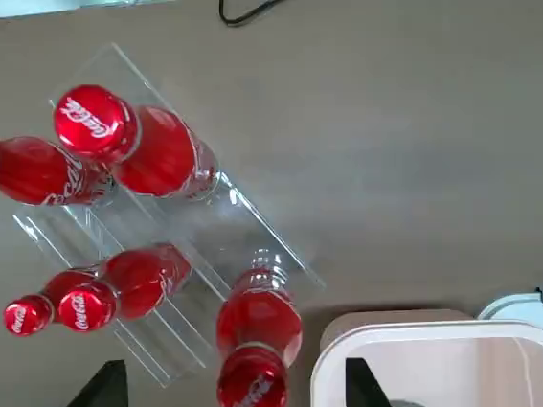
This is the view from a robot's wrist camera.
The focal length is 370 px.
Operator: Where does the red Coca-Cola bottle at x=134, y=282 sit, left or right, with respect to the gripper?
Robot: Left.
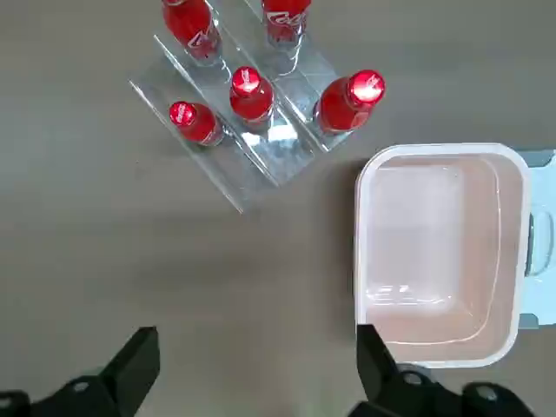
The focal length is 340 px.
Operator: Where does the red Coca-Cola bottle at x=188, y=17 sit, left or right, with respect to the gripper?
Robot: Left.
